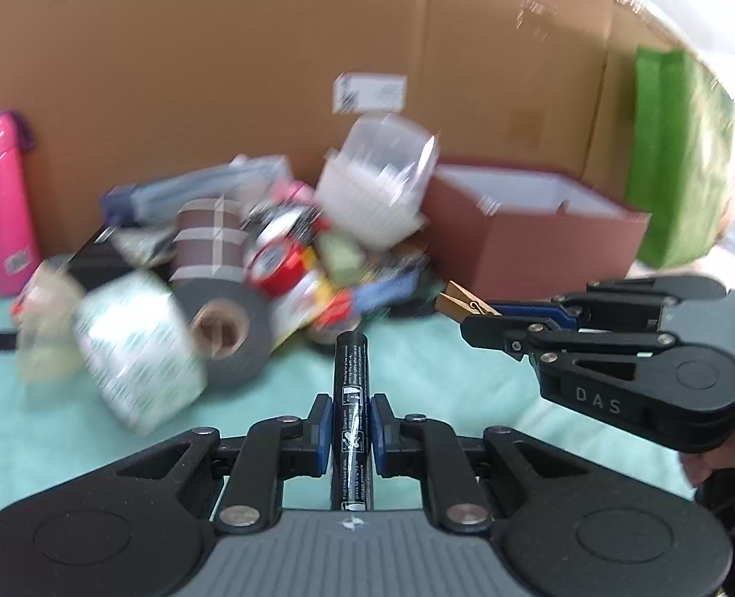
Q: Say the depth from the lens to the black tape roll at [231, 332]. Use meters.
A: 0.252 meters.
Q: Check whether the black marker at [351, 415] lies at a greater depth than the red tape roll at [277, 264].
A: No.
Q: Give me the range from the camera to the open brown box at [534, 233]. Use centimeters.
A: 32.3 centimeters.
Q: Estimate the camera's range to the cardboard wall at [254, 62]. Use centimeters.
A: 32.7 centimeters.
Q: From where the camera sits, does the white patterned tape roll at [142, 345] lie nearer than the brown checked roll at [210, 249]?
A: Yes.
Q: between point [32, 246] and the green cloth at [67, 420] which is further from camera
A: Point [32, 246].
